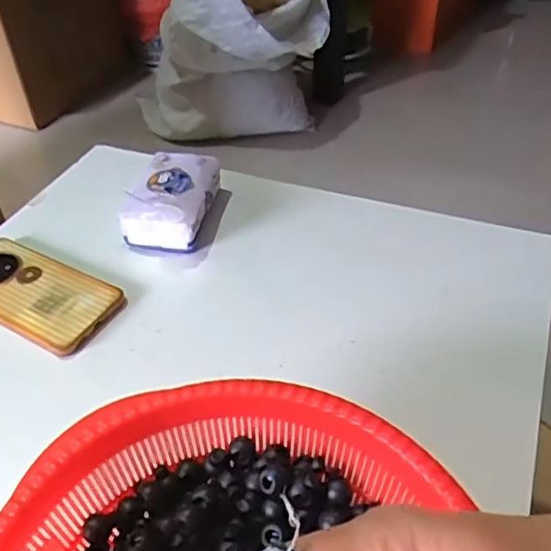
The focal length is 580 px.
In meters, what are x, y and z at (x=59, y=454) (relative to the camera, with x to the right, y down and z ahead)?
(-0.111, 0.092, 0.297)

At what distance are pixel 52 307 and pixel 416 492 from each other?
0.324 meters

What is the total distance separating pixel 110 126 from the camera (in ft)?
5.582

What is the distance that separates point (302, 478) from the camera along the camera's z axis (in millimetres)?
317

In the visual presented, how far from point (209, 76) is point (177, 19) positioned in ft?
0.562

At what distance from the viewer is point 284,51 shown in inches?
53.43

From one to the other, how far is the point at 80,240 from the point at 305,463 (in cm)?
44.1

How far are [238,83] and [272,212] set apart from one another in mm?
956

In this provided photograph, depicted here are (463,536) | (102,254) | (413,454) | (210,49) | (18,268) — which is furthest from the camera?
(210,49)

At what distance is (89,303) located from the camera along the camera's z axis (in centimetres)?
47.9

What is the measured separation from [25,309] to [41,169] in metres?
1.473

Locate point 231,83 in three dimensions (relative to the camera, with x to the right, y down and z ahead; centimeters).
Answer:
(-11.1, -48.8, 144.9)

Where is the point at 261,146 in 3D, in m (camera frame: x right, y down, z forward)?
(-0.041, -0.377, 1.680)

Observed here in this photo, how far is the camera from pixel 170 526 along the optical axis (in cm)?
31.1

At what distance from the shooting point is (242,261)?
1.826 feet

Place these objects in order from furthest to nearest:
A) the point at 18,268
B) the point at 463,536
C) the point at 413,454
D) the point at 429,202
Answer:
the point at 429,202, the point at 18,268, the point at 413,454, the point at 463,536

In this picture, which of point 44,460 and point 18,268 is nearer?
point 44,460

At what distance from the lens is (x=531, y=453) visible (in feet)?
1.735

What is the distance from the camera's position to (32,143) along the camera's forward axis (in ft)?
5.736

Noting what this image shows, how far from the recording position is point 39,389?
436 mm

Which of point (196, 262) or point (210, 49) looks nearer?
point (196, 262)

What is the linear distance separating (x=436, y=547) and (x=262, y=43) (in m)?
1.321

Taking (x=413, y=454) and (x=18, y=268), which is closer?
(x=413, y=454)
